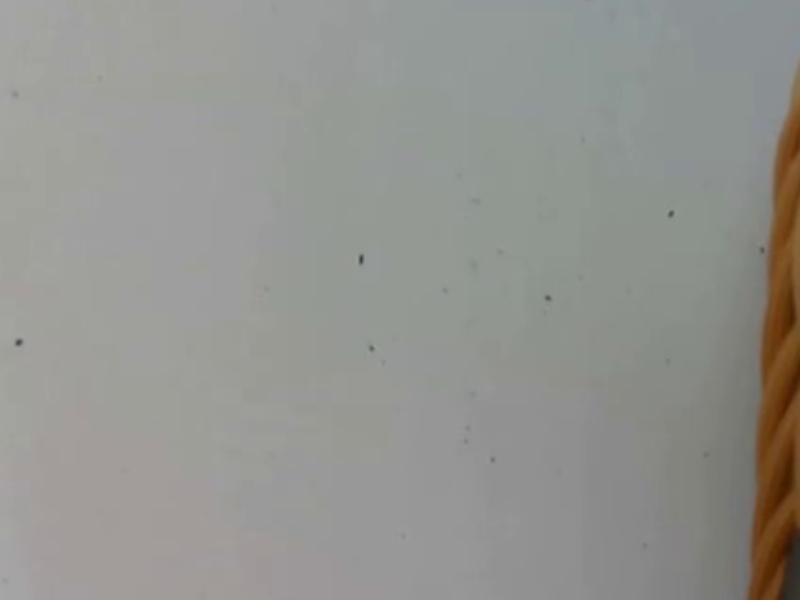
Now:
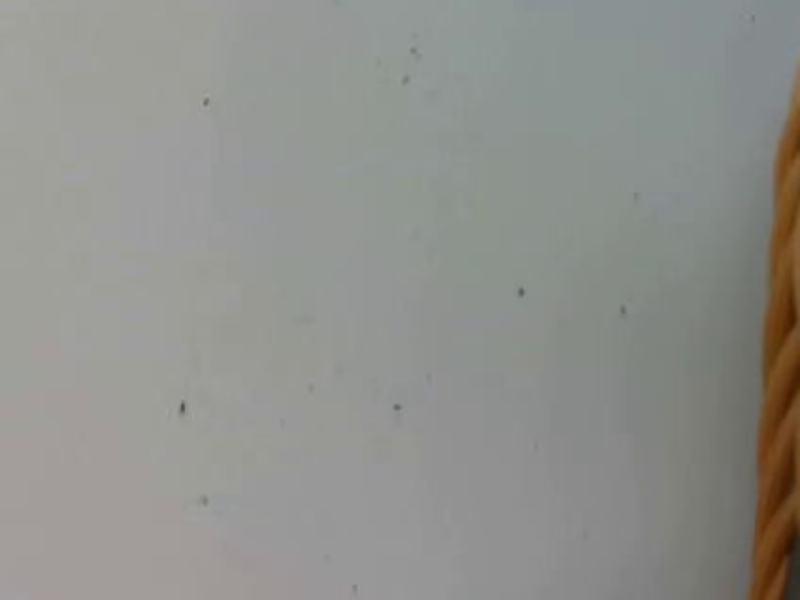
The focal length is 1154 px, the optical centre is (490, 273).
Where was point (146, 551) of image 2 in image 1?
[305, 369]
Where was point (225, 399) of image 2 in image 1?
[388, 243]
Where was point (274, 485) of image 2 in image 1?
[421, 332]
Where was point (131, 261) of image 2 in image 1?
[321, 101]
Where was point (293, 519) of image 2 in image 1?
[434, 368]
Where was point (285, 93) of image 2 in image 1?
out of view
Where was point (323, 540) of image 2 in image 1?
[459, 392]
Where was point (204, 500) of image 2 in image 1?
[359, 334]
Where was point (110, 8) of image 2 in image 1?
out of view
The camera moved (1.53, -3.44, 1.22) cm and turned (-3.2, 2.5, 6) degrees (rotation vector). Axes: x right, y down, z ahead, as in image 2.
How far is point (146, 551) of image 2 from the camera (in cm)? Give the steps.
Match in image 1: (305, 369)
Lens distortion: small
With the camera's turn undone = (305, 369) rotated by (3.2, -2.5, -6) degrees = (262, 326)
Parallax in y = 326 - 551 = -225 px
Pixels from centre = 326 - 273 = 53 px
Depth = (focal length * move down - pixels from centre * move ahead) / parallax = (1154 * (-3.44) - 53 * 1.22) / (-225) = (-3969.76 - 64.66) / (-225) = -4034.42 / (-225) = 17.9 cm
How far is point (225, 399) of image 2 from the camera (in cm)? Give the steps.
Match in image 1: (388, 243)
Lens distortion: small
With the camera's turn undone = (388, 243) rotated by (3.2, -2.5, -6) degrees = (331, 192)
Parallax in y = 192 - 399 = -207 px
Pixels from centre = 192 - 273 = -81 px
Depth = (focal length * move down - pixels from centre * move ahead) / parallax = (1154 * (-3.44) - (-81) * 1.22) / (-207) = (-3969.76 - (-98.82)) / (-207) = -3870.94 / (-207) = 18.7 cm
